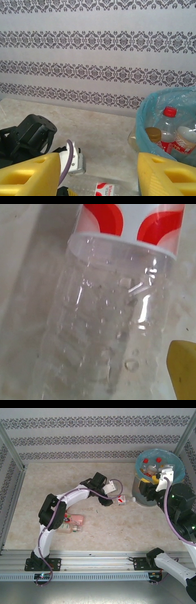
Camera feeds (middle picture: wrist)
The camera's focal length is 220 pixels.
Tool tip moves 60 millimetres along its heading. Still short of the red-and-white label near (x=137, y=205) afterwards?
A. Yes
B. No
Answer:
B
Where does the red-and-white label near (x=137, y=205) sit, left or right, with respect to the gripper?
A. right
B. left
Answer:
A
